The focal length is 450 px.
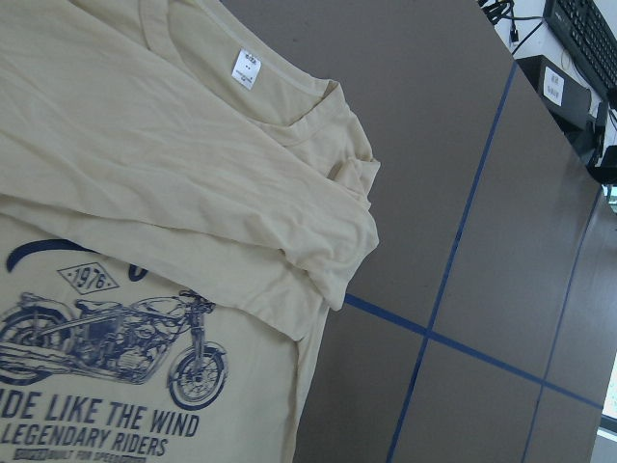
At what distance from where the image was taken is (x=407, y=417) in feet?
1.795

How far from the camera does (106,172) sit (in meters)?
0.291

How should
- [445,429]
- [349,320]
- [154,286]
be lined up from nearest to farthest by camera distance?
1. [154,286]
2. [349,320]
3. [445,429]

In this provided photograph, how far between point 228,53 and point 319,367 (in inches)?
11.68

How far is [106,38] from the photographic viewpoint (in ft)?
0.939

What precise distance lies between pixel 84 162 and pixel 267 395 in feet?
0.810

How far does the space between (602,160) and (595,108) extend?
0.127 metres

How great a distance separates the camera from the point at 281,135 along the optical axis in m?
0.380

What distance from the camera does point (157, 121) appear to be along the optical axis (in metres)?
0.313

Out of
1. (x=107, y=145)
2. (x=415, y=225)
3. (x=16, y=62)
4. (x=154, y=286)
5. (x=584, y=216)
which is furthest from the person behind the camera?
(x=584, y=216)

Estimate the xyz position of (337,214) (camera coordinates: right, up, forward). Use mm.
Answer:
(26, 18, 410)

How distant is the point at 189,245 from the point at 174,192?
0.136ft

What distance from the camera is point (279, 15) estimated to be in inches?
14.59

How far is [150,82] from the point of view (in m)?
0.307

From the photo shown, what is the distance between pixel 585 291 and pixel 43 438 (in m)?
0.952

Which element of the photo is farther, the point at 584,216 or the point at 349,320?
the point at 584,216

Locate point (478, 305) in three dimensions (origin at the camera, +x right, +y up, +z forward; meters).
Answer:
(0.238, -0.100, 0.631)

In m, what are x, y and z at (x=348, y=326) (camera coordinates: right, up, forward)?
(0.041, -0.096, 0.464)

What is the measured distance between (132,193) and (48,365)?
122 mm

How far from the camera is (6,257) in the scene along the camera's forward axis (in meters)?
0.265

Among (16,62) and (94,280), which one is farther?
(94,280)

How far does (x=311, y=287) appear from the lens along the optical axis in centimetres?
40.5

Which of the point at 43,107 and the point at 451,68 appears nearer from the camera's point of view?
the point at 43,107
